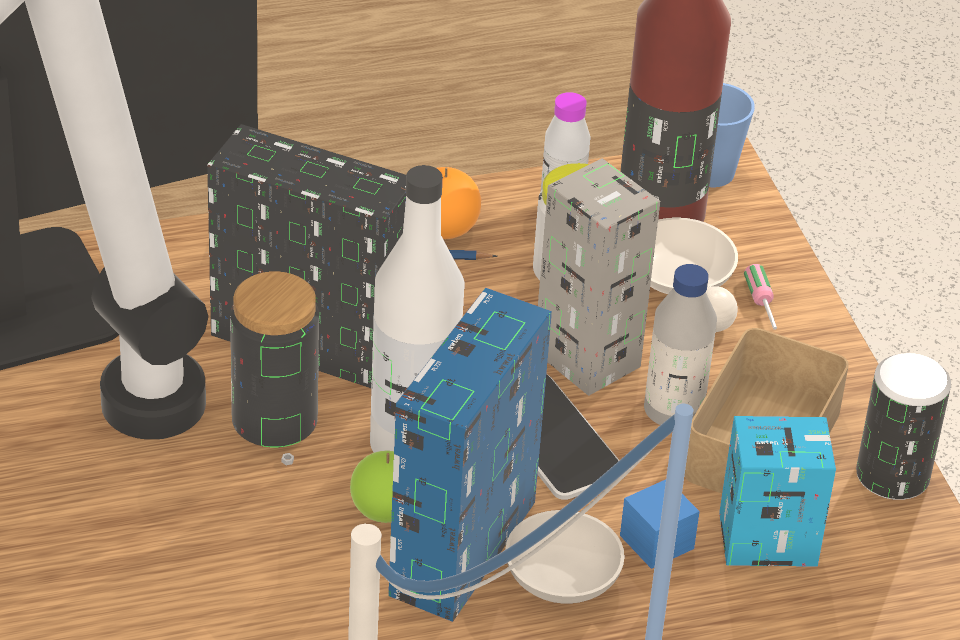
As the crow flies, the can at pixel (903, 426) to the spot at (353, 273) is 0.5m.
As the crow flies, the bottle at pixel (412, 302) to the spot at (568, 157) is 0.4m.
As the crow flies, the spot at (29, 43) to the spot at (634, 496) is 0.7m.
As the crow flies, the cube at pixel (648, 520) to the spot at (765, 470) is 0.1m.
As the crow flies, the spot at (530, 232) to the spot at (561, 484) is 0.4m.
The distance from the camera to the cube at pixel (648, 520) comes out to 2.3m.
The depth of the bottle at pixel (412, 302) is 2.3m.
